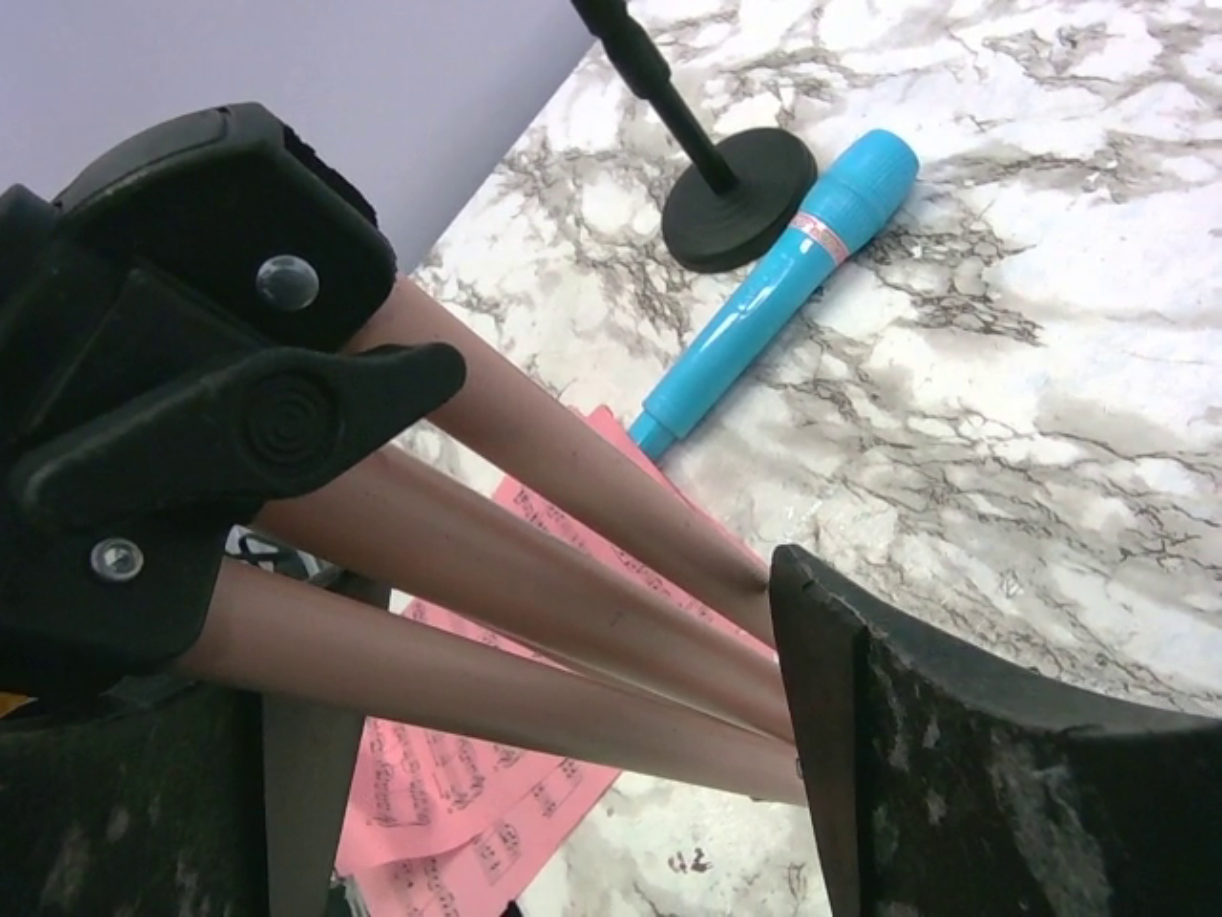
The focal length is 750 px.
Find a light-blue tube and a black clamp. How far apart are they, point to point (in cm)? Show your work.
Light-blue tube: at (863, 190), depth ≈ 39.9 cm
Black clamp: at (184, 295), depth ≈ 7.6 cm
Gap across the image ≈ 21.9 cm
Depth gap = 39.9 - 7.6 = 32.3 cm
Distance = √(gap across the image² + depth gap²) = √(21.9² + 32.3²) = 39.0 cm
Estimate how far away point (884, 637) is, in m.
0.094
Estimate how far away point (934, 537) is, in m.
0.337
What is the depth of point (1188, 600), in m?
0.273
